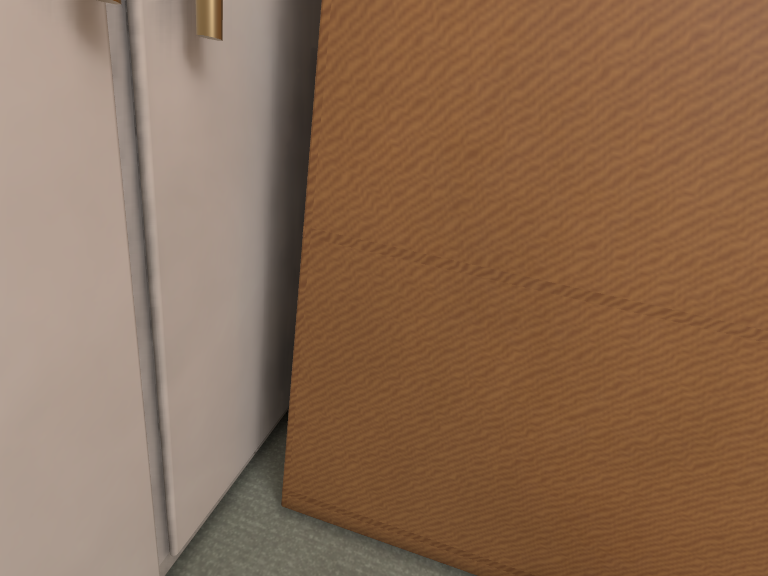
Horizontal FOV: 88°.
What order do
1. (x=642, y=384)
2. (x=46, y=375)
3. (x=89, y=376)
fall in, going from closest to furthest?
(x=46, y=375) → (x=89, y=376) → (x=642, y=384)

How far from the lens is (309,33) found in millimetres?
710

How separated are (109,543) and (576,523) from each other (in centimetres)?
71.7

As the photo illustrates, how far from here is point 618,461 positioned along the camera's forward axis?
633 millimetres

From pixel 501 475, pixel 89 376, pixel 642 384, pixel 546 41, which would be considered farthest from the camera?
pixel 501 475

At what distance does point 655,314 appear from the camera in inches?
21.38

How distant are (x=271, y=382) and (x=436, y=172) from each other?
0.625m

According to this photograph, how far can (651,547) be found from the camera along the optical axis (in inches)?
26.49

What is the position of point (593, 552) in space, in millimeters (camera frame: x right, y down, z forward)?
(370, 467, 705)

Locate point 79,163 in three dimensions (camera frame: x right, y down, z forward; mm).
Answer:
(-276, -113, 362)

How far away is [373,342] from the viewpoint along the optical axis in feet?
2.186

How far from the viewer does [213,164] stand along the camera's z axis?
54.1 centimetres

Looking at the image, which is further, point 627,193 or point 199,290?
point 199,290

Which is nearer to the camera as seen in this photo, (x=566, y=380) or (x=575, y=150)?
(x=575, y=150)

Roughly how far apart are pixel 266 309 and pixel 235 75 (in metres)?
0.425

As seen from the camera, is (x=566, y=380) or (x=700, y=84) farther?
(x=566, y=380)

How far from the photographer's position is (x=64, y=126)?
341mm

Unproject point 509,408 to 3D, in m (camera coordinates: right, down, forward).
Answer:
(0.203, 0.195, 0.647)

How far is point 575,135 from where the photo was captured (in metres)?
0.494

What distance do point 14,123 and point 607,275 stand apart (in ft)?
2.100

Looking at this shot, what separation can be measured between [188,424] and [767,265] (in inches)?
32.69

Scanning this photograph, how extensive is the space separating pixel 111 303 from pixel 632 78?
63.7 cm

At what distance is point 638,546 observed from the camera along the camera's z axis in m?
0.678
